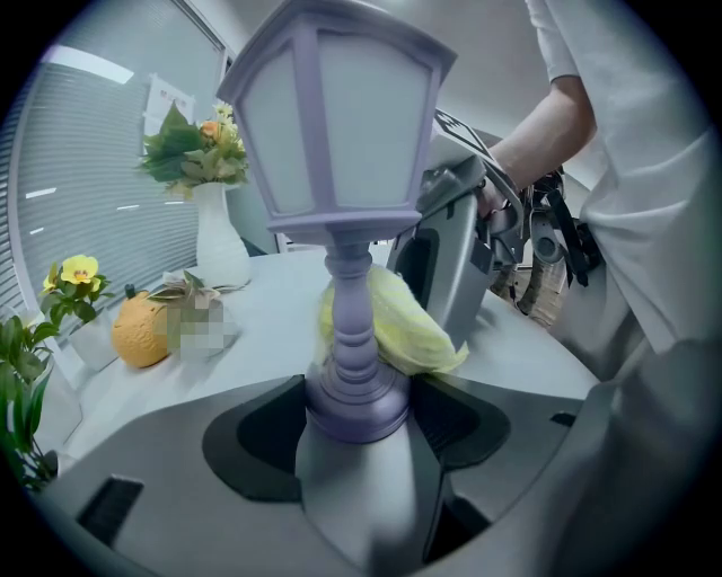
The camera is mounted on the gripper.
Operator: Give a pixel on any cloth, and its distance along the optical axis in mm.
Robot: (401, 320), 79 millimetres
Operator: Which is closer to the camera if you compare the spot at (231, 207) and the spot at (320, 432)?
Robot: spot at (320, 432)
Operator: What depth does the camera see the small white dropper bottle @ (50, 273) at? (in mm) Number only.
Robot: small white dropper bottle not visible
